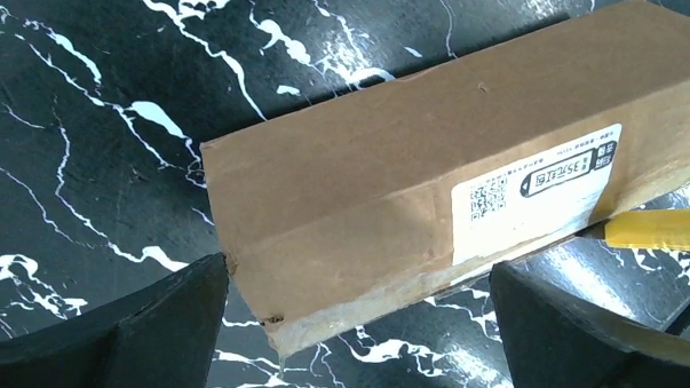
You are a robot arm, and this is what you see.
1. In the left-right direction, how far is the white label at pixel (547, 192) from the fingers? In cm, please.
7.6 centimetres to the right, roughly.
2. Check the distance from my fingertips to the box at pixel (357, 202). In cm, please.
About 2.3 centimetres straight-line.
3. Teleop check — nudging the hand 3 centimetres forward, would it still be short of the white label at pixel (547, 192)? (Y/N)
Y
